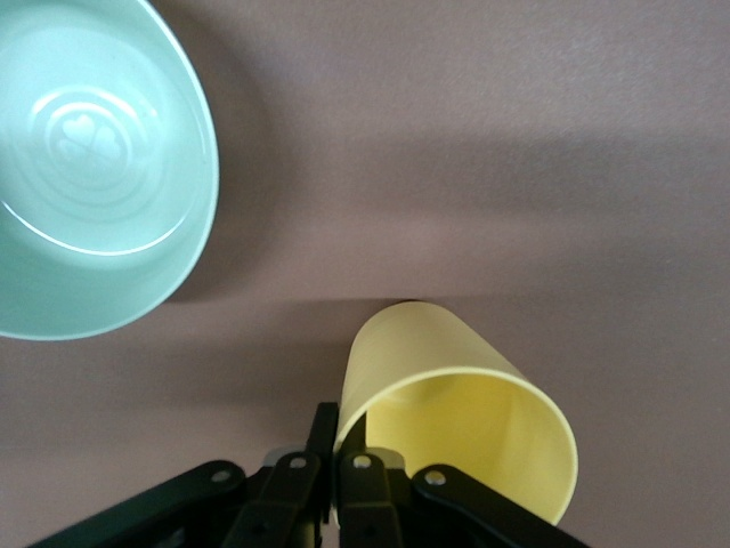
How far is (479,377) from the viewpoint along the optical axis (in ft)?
0.65

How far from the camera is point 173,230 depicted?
0.584 feet

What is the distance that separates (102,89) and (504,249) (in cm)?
17.1

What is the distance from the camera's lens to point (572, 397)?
220 mm

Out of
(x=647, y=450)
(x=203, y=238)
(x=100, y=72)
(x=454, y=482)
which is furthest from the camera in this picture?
(x=647, y=450)

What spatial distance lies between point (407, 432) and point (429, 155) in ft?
0.40

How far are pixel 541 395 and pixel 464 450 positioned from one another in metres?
0.07

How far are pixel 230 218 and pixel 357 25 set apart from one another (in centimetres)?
8.9

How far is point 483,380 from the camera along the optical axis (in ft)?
0.64

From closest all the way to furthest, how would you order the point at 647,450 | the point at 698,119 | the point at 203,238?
the point at 203,238 → the point at 698,119 → the point at 647,450

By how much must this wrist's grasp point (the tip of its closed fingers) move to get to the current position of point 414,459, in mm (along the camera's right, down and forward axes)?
(30, 14, 21)

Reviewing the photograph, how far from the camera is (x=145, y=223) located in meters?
0.18

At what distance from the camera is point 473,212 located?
0.19m

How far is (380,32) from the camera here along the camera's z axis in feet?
0.54

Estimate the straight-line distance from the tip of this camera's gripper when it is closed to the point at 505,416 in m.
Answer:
0.07

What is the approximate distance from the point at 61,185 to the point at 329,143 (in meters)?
0.11

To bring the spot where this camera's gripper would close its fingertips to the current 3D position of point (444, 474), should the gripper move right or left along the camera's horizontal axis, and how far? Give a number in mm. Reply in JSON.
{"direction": "right", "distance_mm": 29}

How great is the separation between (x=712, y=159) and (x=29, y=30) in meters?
0.27

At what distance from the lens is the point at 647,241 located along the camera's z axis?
19.7 centimetres

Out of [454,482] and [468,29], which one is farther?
[468,29]

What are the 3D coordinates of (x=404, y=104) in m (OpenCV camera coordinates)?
(0.014, -0.068, 0.173)

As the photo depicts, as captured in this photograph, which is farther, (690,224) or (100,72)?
(690,224)

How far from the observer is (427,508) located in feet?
0.35

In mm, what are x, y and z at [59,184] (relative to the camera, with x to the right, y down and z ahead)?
(-121, -37, 172)

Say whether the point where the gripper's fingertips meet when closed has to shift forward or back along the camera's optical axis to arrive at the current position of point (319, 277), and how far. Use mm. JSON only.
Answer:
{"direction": "forward", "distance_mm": 28}

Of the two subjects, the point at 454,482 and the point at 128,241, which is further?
the point at 128,241

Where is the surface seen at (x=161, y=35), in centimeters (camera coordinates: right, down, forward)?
(-7.0, -8.2, 14.8)
